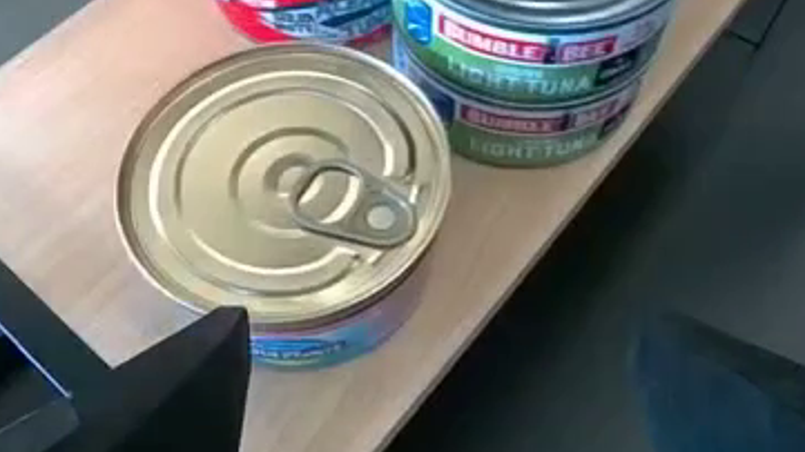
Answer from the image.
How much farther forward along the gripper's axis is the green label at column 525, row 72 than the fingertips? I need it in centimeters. About 9.6 centimeters, forward only.
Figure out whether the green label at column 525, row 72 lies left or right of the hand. The green label at column 525, row 72? right.
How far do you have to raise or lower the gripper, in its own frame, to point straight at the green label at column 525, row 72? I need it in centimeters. You'd move 2.4 centimeters up.
